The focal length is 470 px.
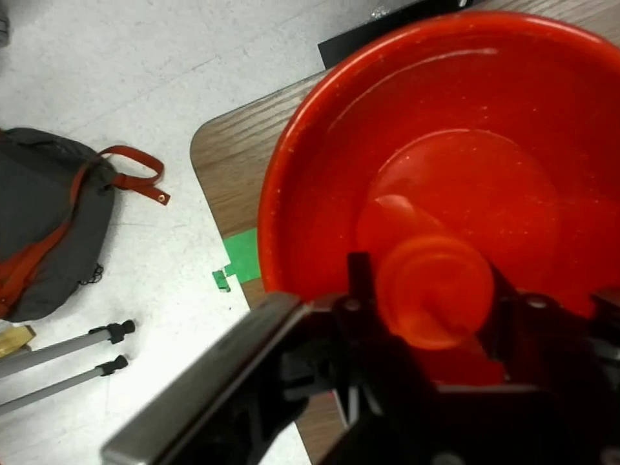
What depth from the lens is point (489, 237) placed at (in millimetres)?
206

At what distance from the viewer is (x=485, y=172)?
0.202 meters

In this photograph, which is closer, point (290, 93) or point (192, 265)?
point (290, 93)

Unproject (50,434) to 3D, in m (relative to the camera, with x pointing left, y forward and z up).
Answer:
(0.599, 1.136, -0.470)

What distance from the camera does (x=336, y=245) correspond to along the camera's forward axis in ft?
0.655

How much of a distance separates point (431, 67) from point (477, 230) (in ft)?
0.245

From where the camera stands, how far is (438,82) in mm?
181

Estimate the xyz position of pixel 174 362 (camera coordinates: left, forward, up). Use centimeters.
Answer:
(29.1, 104.2, -28.1)

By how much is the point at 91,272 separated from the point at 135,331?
0.520 feet

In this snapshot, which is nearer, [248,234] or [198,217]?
[248,234]

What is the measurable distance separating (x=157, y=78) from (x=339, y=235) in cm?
87.9

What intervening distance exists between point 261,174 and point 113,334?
0.884 meters

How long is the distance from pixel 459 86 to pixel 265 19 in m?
0.811

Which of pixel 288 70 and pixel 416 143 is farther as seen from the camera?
pixel 288 70

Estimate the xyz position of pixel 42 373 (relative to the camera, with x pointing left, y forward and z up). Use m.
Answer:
(0.604, 1.111, -0.320)

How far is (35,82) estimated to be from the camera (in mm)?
1018

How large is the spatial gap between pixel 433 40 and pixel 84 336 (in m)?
0.972

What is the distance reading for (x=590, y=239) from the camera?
0.189 meters

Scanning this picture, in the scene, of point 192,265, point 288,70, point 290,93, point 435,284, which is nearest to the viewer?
point 435,284

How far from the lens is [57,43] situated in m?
0.995

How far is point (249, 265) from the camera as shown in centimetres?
24.3

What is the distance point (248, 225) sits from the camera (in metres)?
0.241

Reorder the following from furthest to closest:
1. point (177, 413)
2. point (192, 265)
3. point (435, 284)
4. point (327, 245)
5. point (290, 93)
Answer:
point (192, 265), point (290, 93), point (327, 245), point (435, 284), point (177, 413)
